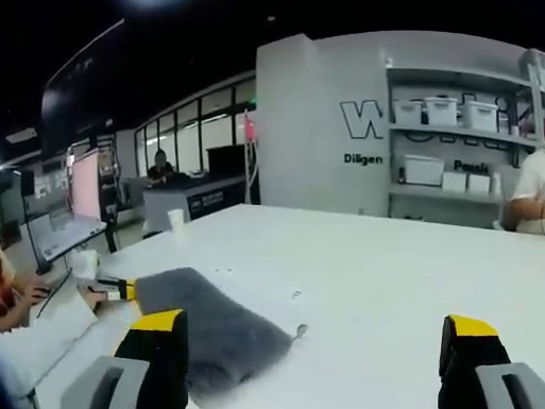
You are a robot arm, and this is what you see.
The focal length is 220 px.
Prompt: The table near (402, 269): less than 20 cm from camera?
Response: Nope

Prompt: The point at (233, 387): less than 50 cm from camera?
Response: Yep

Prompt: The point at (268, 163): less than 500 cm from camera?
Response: Yep

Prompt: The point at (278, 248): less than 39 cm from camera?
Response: Nope

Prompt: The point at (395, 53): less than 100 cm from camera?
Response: Nope

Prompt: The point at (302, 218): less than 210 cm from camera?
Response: Yep

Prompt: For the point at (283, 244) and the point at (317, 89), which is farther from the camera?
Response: The point at (317, 89)

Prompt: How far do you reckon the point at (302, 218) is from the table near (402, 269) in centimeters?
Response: 54.7 cm

